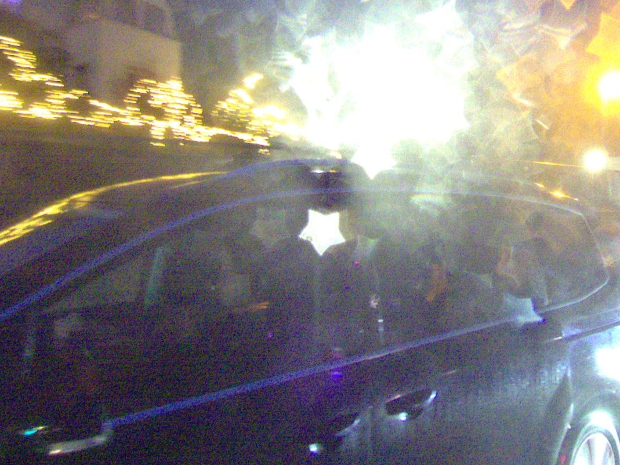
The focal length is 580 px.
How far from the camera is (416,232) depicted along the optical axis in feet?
7.54

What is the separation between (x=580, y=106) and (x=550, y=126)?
1770 centimetres

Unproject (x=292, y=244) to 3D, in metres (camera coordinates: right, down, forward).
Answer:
(-0.06, 0.04, 2.05)

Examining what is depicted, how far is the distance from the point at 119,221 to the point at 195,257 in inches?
43.6

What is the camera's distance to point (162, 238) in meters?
1.53

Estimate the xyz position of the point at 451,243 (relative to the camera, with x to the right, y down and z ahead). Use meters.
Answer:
(0.57, 0.04, 2.28)

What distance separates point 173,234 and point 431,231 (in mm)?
1009

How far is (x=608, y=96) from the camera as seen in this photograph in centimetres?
1431

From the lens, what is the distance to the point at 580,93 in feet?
246

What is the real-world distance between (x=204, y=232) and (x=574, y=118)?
8375 cm

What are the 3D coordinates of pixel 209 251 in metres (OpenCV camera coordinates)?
(-0.52, 0.09, 3.09)

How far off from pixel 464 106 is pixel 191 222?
6586cm

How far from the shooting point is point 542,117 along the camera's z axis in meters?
61.0

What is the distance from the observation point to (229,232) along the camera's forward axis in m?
1.64

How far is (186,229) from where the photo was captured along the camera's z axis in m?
1.60

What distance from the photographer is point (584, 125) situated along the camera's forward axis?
244 feet

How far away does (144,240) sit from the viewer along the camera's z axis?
5.02 ft
